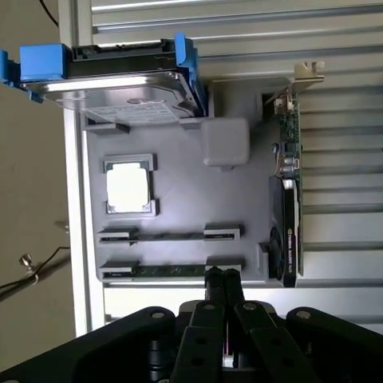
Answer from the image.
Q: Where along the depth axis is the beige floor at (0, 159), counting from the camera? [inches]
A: It's roughly 50.7 inches from the lens.
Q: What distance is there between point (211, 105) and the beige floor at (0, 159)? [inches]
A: They're about 50.5 inches apart.
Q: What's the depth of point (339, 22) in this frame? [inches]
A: About 12.2 inches.
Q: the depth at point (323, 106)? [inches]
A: Close to 12.4 inches.
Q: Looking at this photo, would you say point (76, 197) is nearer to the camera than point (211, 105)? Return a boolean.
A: false
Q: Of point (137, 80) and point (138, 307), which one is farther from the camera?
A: My answer is point (138, 307).
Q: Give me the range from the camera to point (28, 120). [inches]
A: About 49.9 inches from the camera.
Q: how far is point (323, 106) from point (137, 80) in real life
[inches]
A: 8.4 inches or so.
